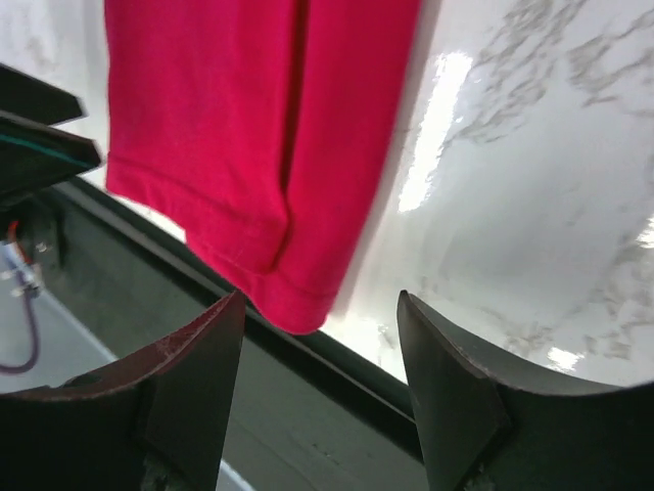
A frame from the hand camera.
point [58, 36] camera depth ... 26.7 centimeters
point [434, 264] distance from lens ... 15.5 centimeters
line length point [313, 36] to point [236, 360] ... 11.9 centimeters
